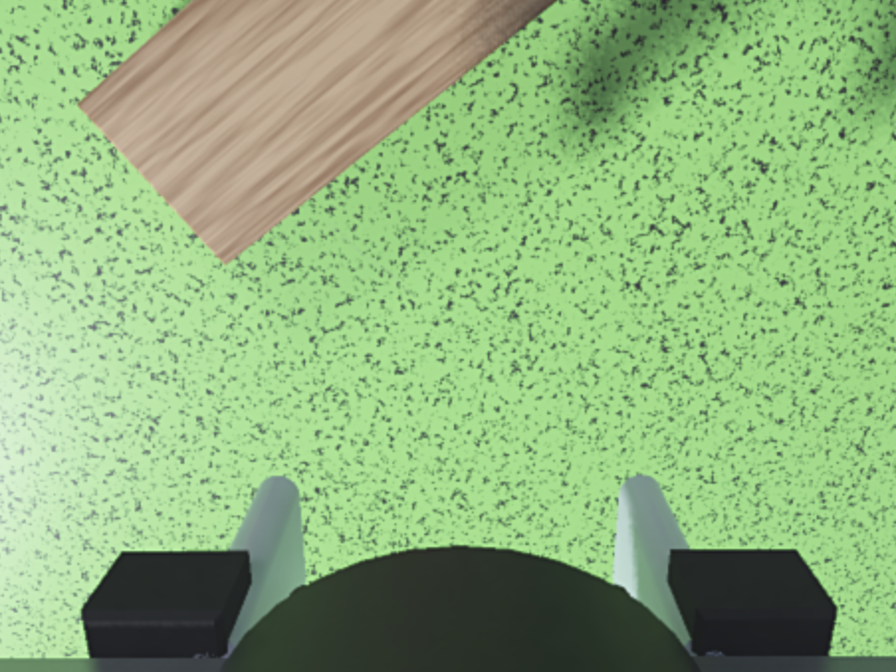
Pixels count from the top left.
Sideways distance, fingertips to the block? (in cm) Return JSON. Use signs: + is right. -> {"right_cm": -2.4}
Please estimate the fingertips' distance from the spot at 189,365. (in cm) Return JSON. -> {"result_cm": 11.2}
How far ahead, along the approach direction, is the block from the gripper fingers? (in cm) Return JSON. -> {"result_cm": 4.4}
